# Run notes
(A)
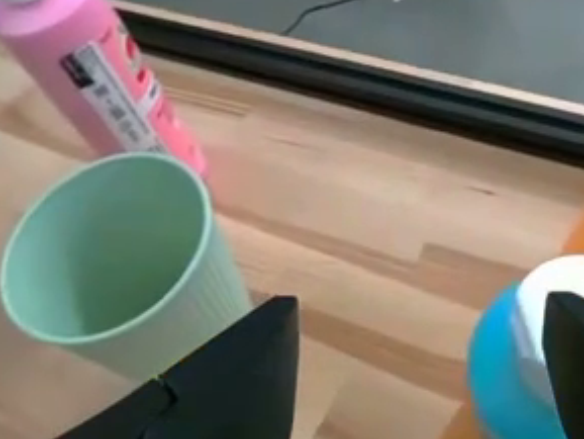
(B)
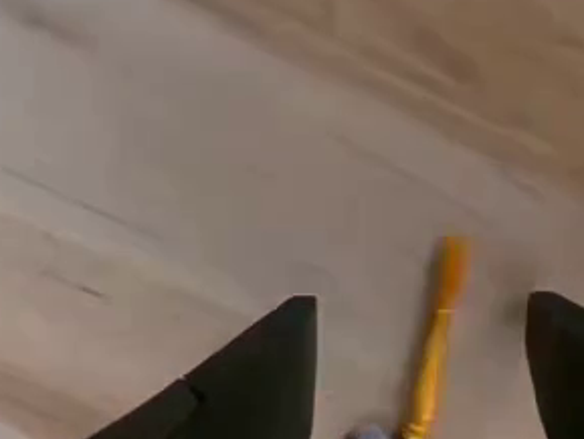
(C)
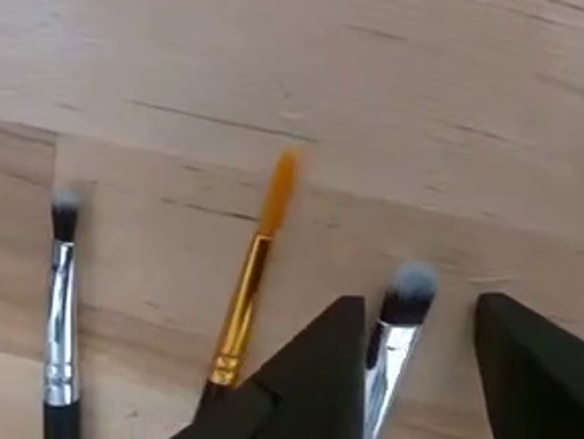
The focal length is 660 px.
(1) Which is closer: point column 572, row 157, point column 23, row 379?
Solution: Point column 572, row 157
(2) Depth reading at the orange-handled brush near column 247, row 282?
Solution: Around 11.4 centimeters
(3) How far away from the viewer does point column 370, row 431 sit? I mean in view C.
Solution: Around 11.8 centimeters
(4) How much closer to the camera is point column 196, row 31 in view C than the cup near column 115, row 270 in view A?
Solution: 20.0 centimeters
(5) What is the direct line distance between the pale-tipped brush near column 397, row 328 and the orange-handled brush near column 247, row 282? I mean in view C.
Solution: Around 2.6 centimeters
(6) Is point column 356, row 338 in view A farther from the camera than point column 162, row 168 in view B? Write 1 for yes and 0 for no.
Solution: 1
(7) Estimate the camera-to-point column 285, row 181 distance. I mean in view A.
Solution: Around 38.5 centimeters
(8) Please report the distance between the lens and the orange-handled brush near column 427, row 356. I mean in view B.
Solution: Around 11.7 centimeters
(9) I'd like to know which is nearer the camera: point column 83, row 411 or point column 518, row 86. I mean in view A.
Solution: Point column 83, row 411
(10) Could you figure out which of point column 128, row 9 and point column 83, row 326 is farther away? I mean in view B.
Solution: Point column 83, row 326
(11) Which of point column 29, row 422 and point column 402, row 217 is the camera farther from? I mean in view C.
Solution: Point column 29, row 422
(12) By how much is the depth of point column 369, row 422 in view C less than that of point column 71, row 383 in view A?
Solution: 23.3 centimeters
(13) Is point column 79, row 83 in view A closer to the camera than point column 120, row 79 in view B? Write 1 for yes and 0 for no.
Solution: 0
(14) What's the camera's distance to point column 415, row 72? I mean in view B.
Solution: Around 9.9 centimeters
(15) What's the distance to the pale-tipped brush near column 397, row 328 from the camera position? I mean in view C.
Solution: Around 11.1 centimeters
